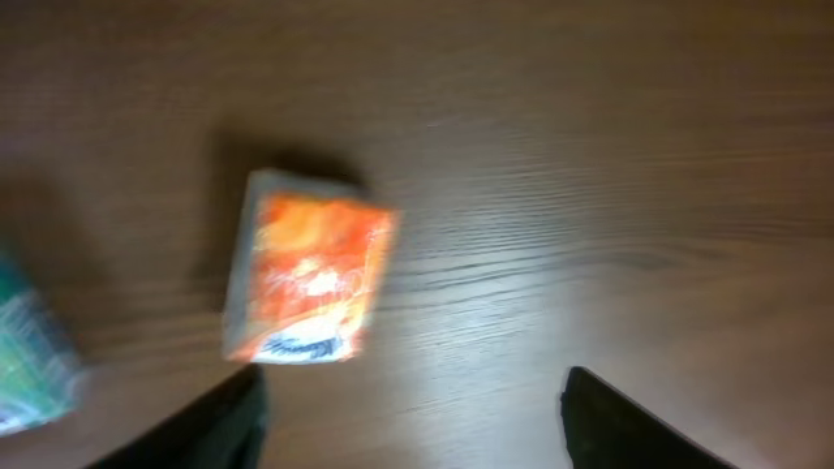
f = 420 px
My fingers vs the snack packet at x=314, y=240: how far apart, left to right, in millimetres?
left: 36 mm
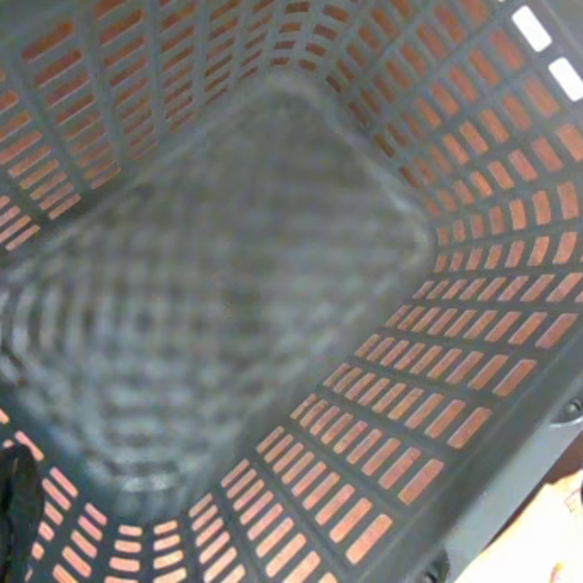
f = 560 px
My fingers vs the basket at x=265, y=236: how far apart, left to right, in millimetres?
left: 44 mm
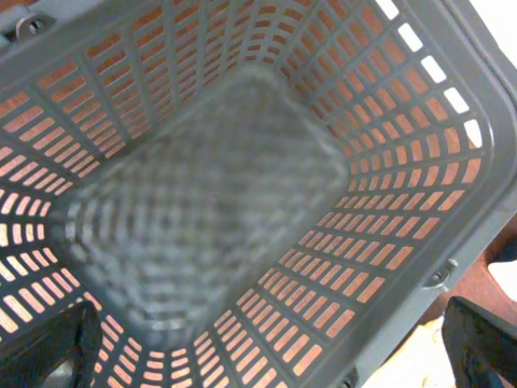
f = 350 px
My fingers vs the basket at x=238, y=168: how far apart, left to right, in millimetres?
left: 49 mm
